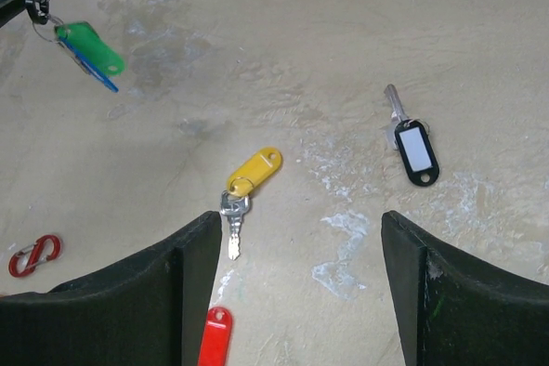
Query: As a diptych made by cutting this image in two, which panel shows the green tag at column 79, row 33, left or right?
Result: Left
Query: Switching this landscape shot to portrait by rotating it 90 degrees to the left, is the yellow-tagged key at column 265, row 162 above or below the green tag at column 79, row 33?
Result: Above
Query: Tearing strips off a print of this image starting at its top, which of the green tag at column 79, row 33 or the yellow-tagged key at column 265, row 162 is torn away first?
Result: The green tag
